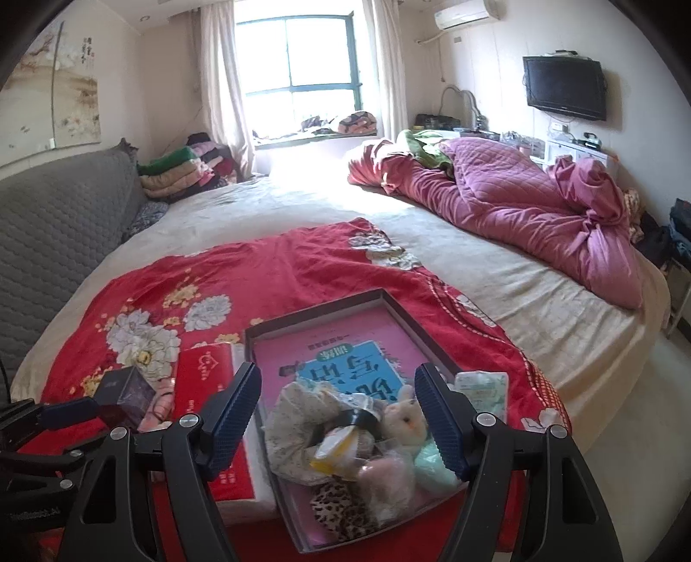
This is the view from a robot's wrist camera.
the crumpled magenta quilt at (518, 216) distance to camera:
54 cm
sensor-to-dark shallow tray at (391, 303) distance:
40 cm
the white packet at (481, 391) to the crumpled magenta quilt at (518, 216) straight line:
53 cm
